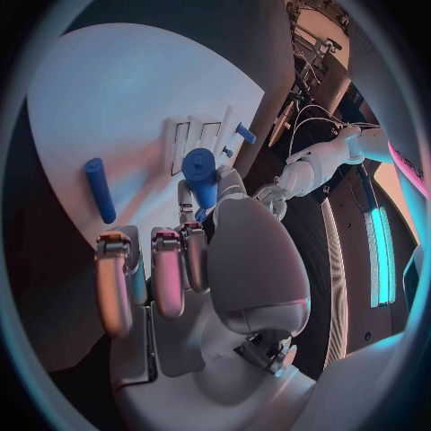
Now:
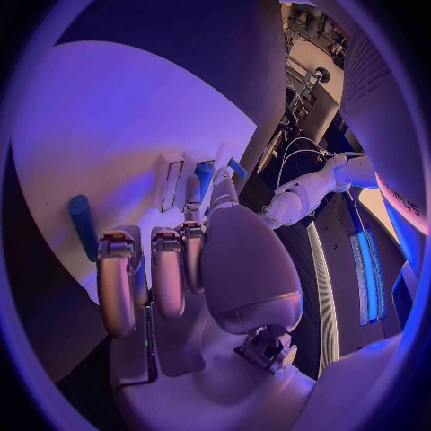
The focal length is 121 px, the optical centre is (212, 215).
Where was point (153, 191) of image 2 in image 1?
[162, 155]
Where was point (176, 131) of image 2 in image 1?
[181, 95]
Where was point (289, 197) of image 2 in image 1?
[301, 167]
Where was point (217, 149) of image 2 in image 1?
[224, 113]
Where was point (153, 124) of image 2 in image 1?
[158, 88]
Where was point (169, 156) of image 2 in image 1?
[175, 119]
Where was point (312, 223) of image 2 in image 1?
[327, 199]
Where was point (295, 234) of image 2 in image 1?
[309, 210]
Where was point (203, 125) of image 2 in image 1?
[207, 88]
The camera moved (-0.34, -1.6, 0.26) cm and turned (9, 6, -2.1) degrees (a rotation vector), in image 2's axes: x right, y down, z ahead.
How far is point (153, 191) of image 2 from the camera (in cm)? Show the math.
Match in image 1: (162, 155)
Lens distortion: too large to triangulate
Estimated depth: about 11.9 cm
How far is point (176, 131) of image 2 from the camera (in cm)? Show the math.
Match in image 1: (181, 95)
Lens distortion: too large to triangulate
Estimated depth: about 9.8 cm
